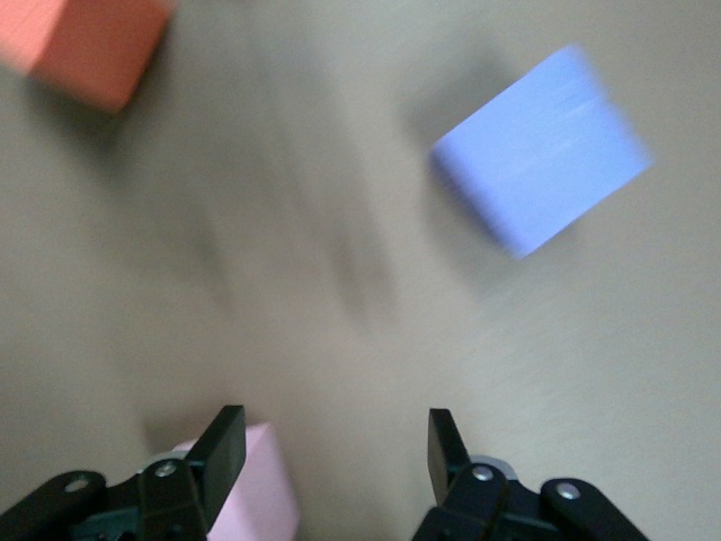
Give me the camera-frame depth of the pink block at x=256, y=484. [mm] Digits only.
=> 228
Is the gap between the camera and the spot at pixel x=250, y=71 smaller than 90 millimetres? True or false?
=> False
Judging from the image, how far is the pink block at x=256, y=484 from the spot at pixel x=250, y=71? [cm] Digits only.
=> 21.7
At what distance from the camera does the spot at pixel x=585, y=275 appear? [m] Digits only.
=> 0.236
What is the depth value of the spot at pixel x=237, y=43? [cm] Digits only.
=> 22.6
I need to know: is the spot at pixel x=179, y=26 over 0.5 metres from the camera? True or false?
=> False
